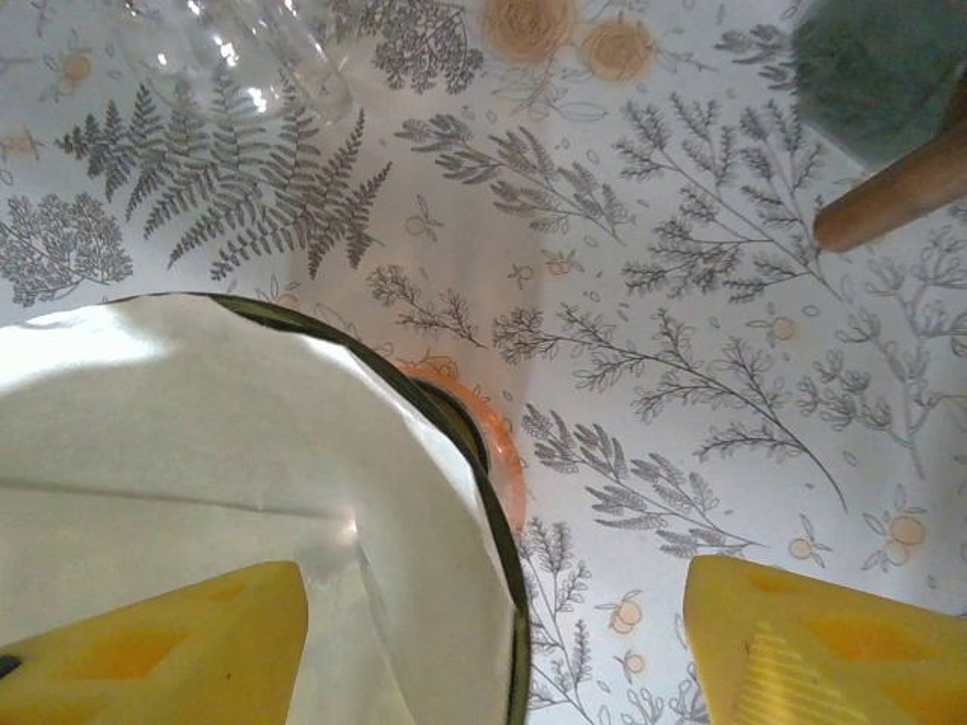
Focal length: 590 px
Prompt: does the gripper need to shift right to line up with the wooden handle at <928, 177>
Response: Yes

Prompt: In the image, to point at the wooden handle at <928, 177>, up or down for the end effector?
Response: That's a move up.

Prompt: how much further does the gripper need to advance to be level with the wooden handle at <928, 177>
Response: I'd say 10.8 cm.

